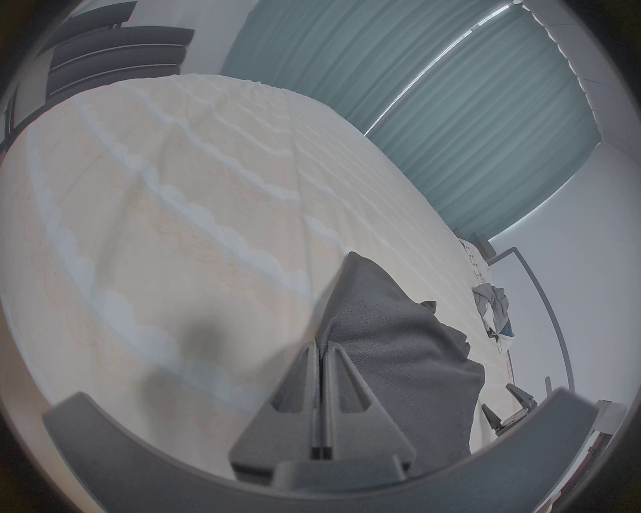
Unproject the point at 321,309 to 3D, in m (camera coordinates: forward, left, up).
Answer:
(0.124, -0.001, -0.038)

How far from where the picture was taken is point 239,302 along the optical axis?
3.57 inches

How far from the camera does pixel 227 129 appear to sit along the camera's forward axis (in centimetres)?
16.0

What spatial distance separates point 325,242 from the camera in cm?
16.4

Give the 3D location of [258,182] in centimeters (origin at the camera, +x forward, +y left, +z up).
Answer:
(14.7, 5.6, 6.8)

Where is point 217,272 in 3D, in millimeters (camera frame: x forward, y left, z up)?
(91, 59, -9)

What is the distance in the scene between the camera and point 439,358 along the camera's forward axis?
18.2cm

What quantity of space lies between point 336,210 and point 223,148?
0.470 feet

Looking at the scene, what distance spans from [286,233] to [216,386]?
0.11 m

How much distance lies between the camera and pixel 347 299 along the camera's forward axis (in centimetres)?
13.5

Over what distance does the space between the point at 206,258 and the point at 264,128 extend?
226 millimetres

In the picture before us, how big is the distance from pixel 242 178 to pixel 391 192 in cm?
44.0

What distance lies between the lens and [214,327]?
7.6 cm

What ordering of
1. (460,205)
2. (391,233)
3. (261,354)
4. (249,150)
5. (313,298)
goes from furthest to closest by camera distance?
(460,205) → (391,233) → (249,150) → (313,298) → (261,354)

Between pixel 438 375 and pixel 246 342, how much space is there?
223mm

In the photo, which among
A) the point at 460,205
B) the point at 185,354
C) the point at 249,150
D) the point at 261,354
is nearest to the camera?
the point at 185,354

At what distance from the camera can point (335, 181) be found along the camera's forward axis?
0.834 feet

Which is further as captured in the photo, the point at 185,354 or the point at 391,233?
the point at 391,233

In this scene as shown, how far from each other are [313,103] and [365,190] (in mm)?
747

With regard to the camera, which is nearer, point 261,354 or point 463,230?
point 261,354

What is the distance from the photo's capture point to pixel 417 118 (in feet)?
3.40

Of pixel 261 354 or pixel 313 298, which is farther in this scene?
pixel 313 298

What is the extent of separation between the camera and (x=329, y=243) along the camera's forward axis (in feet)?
0.55
